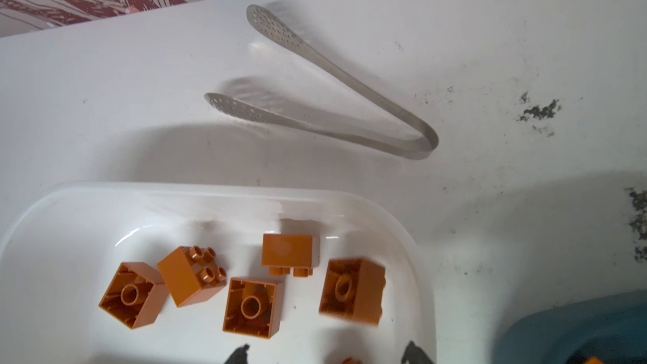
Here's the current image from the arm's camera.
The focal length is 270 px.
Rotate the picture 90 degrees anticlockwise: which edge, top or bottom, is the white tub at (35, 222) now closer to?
Bottom
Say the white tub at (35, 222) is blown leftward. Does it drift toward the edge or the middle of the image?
The edge
